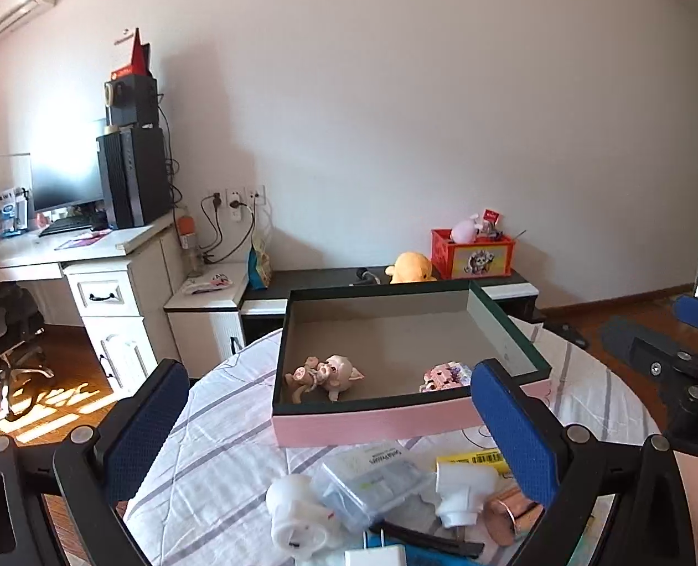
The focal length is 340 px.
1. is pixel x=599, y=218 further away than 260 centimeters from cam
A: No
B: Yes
A
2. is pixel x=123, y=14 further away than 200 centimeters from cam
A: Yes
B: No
B
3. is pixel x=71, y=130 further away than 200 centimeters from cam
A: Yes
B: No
B
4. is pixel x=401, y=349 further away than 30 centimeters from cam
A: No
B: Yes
B
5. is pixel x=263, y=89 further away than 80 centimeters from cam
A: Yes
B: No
A
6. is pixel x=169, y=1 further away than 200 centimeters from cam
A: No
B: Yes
A
